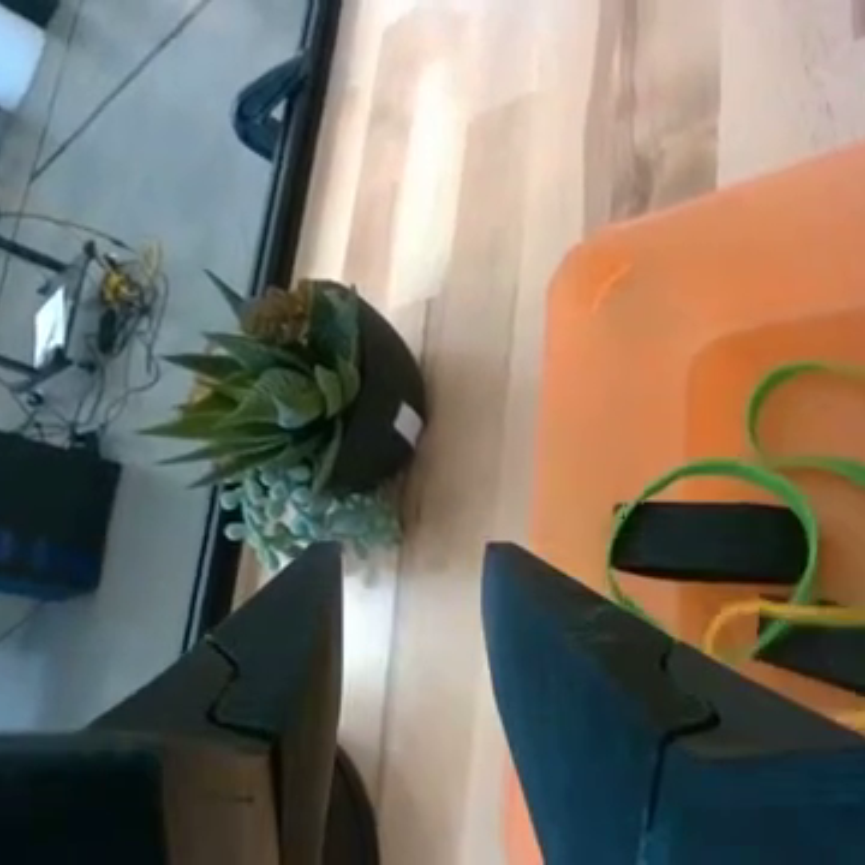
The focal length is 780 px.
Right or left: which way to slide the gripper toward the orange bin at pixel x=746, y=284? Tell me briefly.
The orange bin? right.
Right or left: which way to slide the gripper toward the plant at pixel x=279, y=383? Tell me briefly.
The plant at pixel x=279, y=383? left.
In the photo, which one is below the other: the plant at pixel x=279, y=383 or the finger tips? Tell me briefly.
In the photo, the finger tips are below the plant at pixel x=279, y=383.
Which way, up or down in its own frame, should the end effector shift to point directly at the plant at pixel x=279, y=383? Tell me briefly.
The gripper should go down.
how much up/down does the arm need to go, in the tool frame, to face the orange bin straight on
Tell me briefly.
About 19 millimeters up.
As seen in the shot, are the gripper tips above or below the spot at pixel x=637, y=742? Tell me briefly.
The gripper tips appear above the spot at pixel x=637, y=742 in the shot.
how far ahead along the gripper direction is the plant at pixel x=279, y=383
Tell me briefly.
Approximately 187 millimeters.
